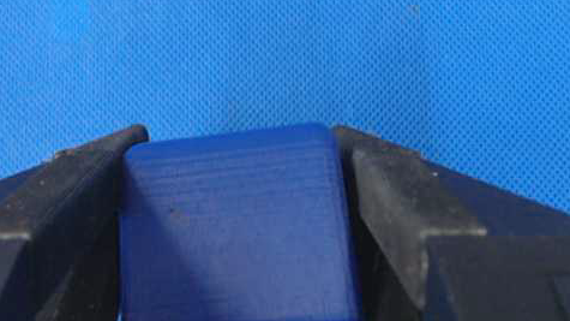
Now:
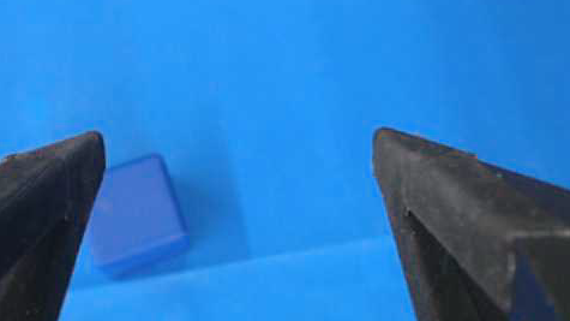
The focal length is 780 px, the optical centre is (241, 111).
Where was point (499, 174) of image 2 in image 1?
on the gripper
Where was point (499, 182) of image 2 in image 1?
on the gripper
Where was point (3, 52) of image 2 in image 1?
out of view
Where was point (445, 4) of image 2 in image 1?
out of view
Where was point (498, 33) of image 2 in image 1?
out of view
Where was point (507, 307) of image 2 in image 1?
on the gripper
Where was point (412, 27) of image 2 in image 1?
out of view
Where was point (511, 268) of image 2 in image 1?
on the gripper
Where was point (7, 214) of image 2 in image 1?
on the gripper
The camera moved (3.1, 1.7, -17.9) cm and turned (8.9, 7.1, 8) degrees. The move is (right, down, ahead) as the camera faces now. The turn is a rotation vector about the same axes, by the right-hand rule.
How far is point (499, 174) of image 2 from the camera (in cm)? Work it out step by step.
Same point in image 1: it moves with the camera, so can't triangulate
Depth ≈ 11.7 cm
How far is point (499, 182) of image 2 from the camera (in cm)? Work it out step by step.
Same point in image 1: it moves with the camera, so can't triangulate
Depth ≈ 11.3 cm
